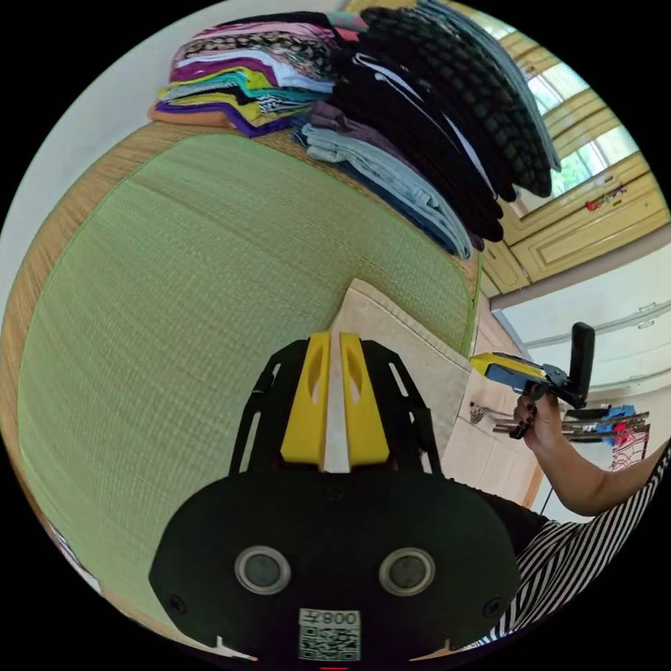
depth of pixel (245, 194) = 0.259m
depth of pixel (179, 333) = 0.193m
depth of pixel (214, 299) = 0.216m
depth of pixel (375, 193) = 0.349m
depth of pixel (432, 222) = 0.341m
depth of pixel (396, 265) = 0.315m
